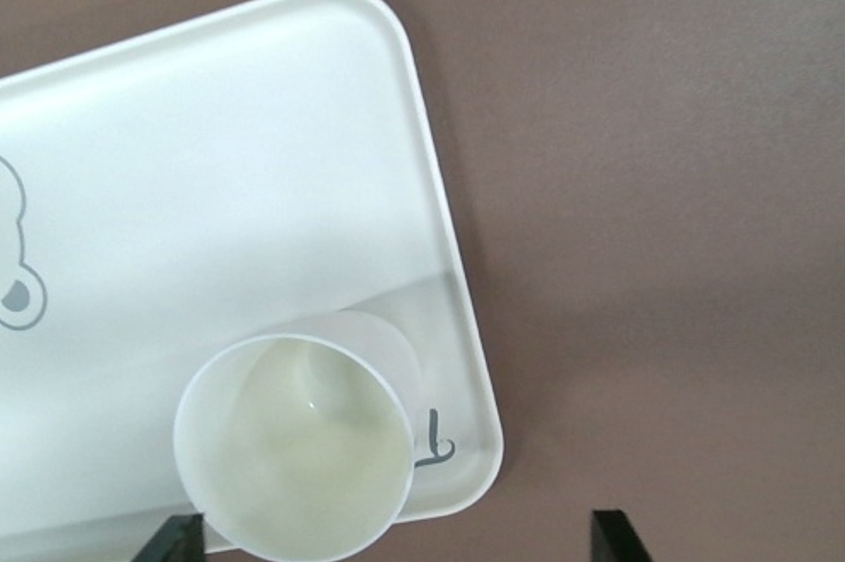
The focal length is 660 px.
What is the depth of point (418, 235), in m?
0.267
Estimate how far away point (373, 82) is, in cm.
25.8
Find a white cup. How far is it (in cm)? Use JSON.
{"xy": [295, 421], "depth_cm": 28.0}
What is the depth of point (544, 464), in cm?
28.0
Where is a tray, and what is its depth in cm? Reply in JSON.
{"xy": [114, 212], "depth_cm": 28.2}
